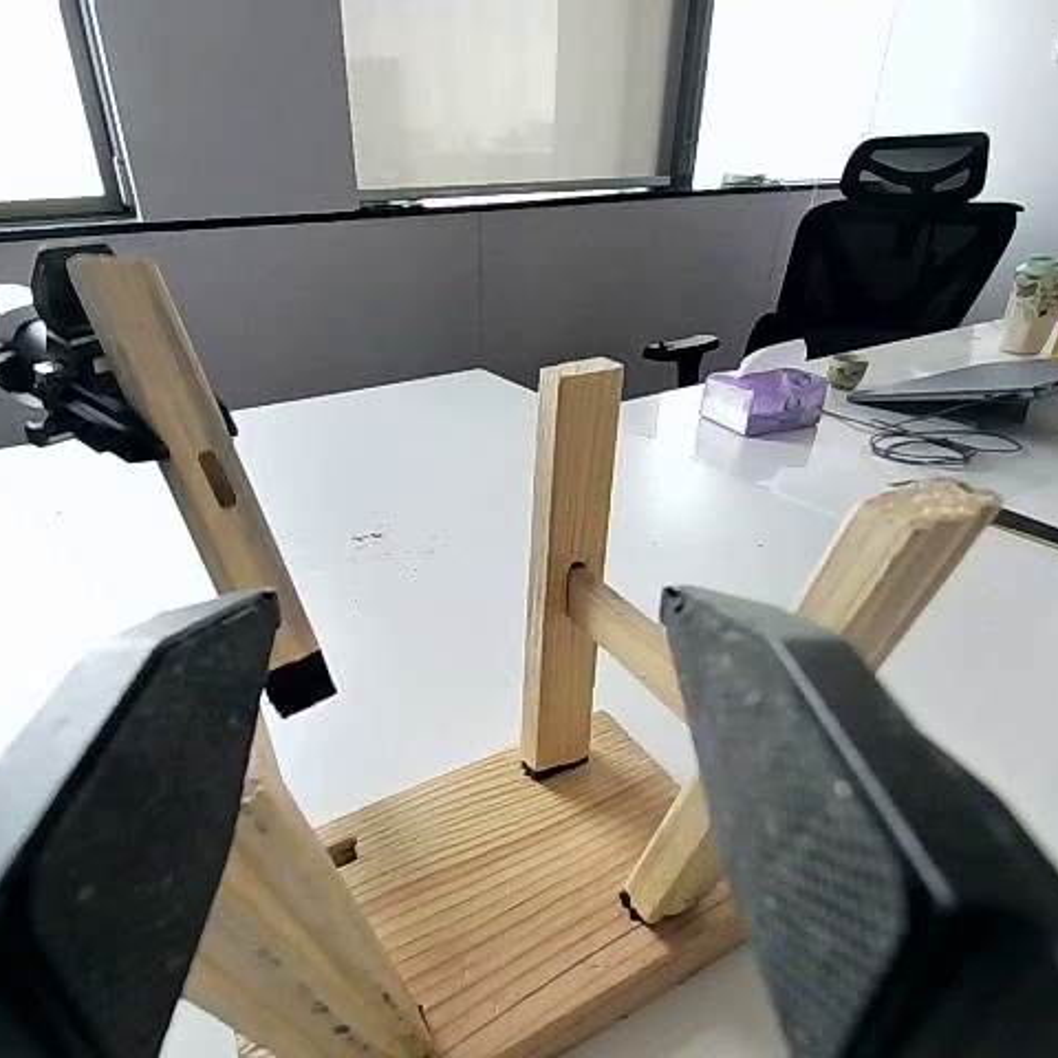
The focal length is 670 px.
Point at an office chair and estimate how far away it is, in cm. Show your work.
Location: (895, 232)
Edges: (813, 210), (969, 310)
Apparent size = √((969 − 813)² + (310 − 210)²) = 185 px
Actual size ≈ 43.2 cm
Distance = focal length × actual size / apparent size = 670 × 43.2 / 185 = 156.5 cm
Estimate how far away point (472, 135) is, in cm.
159.6
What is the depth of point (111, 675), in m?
0.072
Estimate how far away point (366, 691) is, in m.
0.456
